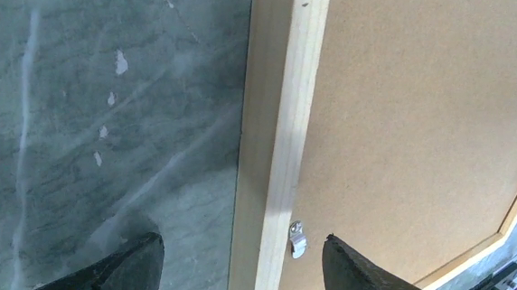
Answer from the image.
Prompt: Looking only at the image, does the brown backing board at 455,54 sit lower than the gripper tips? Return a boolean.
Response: False.

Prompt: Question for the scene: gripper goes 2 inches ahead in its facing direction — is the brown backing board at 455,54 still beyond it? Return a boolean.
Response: True

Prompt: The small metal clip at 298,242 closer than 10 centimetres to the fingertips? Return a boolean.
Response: True

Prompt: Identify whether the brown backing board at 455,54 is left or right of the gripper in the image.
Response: Right.

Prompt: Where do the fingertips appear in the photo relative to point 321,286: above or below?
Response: Above.

